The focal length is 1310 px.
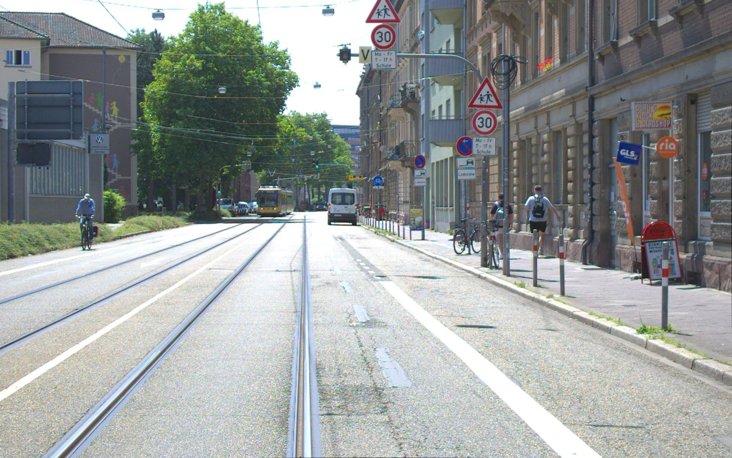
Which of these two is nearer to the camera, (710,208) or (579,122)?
(710,208)

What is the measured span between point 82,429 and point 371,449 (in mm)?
1963

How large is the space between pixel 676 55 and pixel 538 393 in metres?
14.9

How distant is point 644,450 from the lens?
27.0 feet

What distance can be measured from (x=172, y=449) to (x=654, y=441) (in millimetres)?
3116

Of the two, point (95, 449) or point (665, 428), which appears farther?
point (665, 428)

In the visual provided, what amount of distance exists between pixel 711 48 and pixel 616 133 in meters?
8.02

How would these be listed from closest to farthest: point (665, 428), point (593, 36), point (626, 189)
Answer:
point (665, 428) < point (626, 189) < point (593, 36)

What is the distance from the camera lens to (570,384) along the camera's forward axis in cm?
1112

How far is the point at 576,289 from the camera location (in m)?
21.5

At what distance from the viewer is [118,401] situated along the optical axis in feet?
32.0

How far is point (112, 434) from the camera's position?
844cm

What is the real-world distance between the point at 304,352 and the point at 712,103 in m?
12.4

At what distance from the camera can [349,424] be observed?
8824mm

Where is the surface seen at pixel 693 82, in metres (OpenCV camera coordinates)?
(5.88, -2.51, 23.25)

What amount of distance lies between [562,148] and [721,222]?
1333 centimetres

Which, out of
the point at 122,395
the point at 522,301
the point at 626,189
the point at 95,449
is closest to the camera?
the point at 95,449

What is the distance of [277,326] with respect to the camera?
1566cm

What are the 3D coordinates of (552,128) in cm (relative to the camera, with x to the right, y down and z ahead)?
(539, -273, 3724)

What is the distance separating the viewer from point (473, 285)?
964 inches

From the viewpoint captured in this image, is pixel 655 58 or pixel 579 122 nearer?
pixel 655 58

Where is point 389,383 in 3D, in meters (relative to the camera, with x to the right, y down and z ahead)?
(0.22, 1.31, 10.88)

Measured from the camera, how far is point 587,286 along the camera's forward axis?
2288cm
